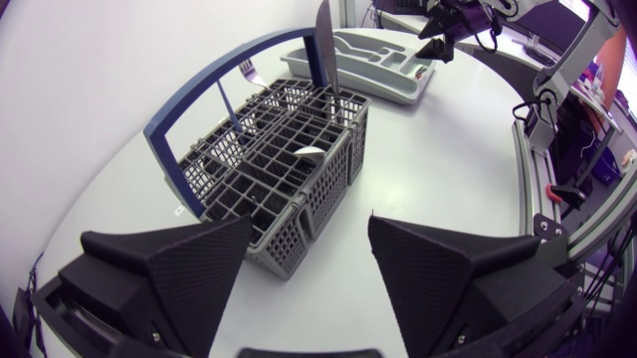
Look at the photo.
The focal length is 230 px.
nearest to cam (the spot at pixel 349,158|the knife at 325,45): the knife at 325,45
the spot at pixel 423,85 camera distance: 445 millimetres
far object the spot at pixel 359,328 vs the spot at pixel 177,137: the spot at pixel 177,137
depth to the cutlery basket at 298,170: 196 millimetres
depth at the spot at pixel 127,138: 499 millimetres
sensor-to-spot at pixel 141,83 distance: 482 millimetres
